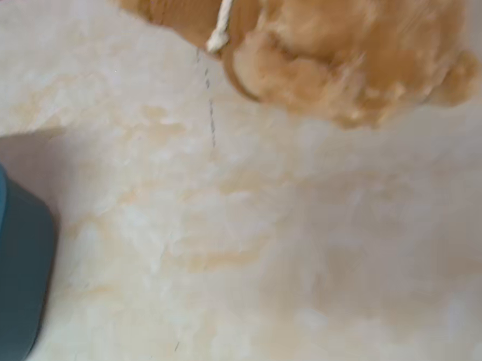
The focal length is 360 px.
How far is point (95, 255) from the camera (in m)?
0.292
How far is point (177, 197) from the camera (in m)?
0.286
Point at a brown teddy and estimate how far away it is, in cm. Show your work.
Position in the image: (345, 45)
Edges: (145, 19), (465, 19)
Span in pixels = 465 - 145 = 320 px
Actual span ≈ 16.0 cm
Depth = focal length * actual span / span in pixels = 360 * 16.0 / 320 = 18.0 cm
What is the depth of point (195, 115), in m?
0.306
